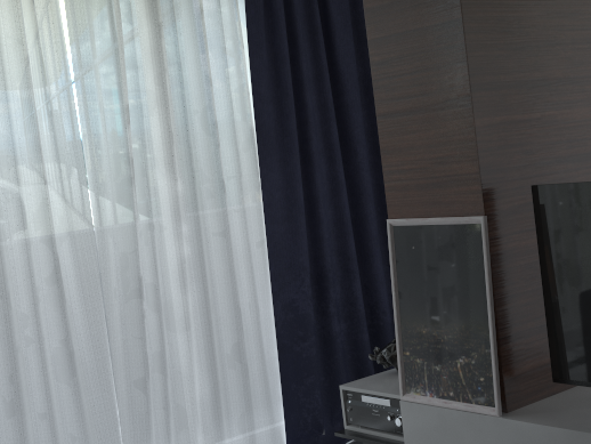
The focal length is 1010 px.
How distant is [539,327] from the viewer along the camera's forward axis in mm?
3665

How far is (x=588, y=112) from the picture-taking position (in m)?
3.87

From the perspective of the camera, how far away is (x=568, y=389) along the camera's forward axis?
148 inches

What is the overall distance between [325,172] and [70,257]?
147 cm

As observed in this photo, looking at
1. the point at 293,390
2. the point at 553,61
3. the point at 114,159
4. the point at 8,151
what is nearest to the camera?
the point at 553,61

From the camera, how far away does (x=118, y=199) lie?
14.9 feet

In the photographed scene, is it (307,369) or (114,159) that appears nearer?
(114,159)

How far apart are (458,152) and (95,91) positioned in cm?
174

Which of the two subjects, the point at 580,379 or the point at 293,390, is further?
the point at 293,390

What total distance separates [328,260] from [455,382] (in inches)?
63.7

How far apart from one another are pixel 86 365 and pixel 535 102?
222 cm

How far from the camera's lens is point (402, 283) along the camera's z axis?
386 centimetres

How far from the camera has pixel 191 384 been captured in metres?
4.69

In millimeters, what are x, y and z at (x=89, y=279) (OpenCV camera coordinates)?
(-897, 248, 4426)

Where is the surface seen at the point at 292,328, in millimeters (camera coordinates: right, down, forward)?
(-13, 531, 5070)

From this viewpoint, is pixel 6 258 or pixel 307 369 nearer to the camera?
pixel 6 258

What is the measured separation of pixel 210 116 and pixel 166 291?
85 centimetres

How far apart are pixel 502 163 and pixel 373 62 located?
25.9 inches

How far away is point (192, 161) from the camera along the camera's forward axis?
187 inches

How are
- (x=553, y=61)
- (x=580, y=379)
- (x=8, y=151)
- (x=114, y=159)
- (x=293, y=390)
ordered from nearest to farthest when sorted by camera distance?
(x=580, y=379)
(x=553, y=61)
(x=8, y=151)
(x=114, y=159)
(x=293, y=390)

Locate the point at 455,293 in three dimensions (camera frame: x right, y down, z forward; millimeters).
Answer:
(580, 259, 3638)

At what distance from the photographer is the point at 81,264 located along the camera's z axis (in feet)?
14.4

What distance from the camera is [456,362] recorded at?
12.0 ft
